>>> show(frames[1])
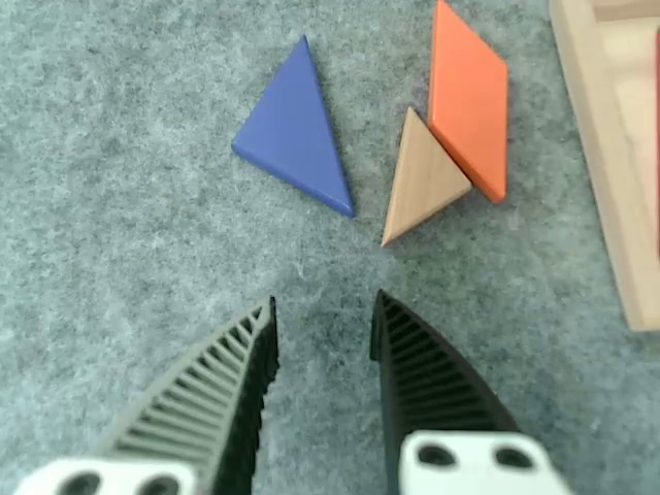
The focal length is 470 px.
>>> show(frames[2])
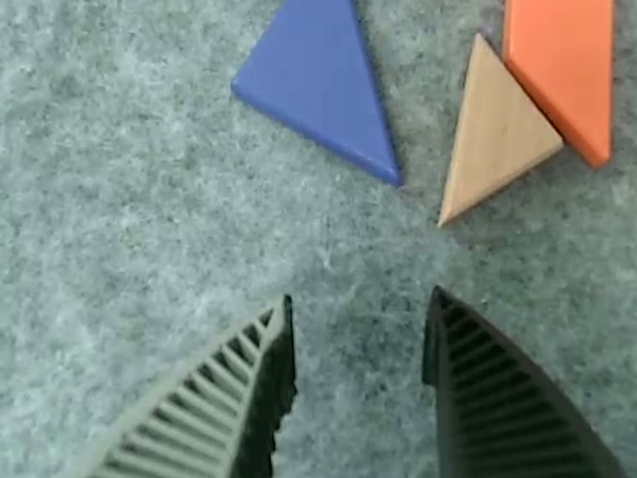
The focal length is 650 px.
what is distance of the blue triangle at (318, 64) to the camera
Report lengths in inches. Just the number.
6.3
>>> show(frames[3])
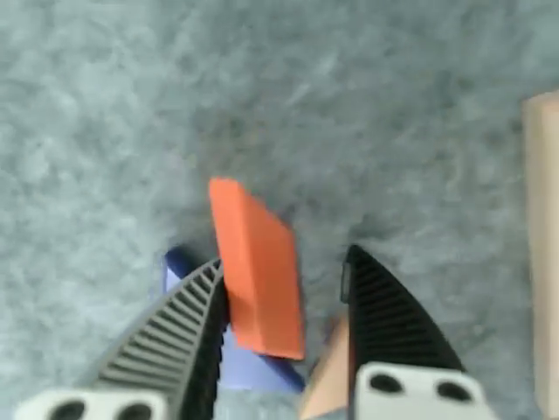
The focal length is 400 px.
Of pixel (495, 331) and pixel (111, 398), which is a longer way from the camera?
pixel (495, 331)
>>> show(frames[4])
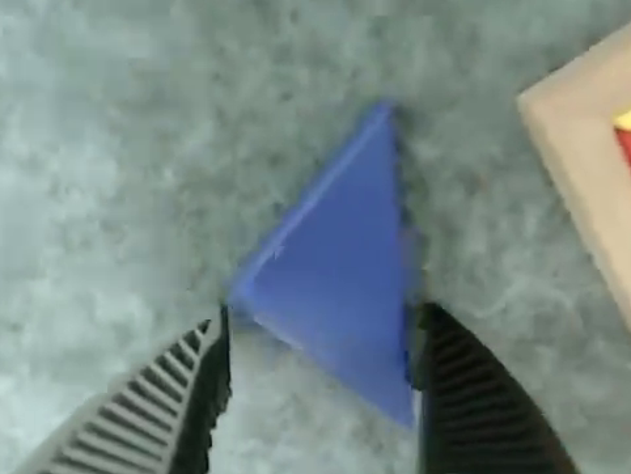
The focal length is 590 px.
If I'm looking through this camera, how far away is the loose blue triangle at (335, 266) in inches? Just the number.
4.1
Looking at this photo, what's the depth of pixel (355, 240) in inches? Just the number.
4.1
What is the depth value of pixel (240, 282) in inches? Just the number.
4.3
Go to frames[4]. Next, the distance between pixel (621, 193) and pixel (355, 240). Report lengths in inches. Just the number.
1.8
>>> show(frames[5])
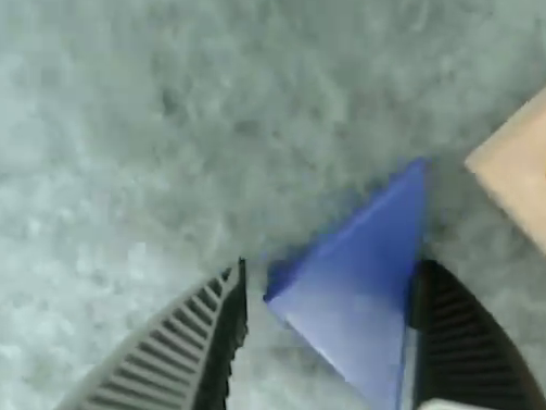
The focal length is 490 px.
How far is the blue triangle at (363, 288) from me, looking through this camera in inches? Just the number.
4.1
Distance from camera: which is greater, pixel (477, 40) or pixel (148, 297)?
pixel (148, 297)
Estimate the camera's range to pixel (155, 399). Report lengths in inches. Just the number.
3.2
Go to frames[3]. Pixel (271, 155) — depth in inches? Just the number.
3.9
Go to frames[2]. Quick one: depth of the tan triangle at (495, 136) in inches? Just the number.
6.0
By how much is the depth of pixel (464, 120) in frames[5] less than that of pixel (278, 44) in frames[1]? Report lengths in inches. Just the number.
2.7
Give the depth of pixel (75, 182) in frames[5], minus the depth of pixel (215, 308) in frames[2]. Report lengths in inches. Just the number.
-2.1
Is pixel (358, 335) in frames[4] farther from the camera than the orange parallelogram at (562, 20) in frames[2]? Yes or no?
no
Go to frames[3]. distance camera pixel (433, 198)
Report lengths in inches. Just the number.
4.3
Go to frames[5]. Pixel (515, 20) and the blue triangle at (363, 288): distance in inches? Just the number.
2.4
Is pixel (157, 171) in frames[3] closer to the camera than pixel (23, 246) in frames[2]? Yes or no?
yes
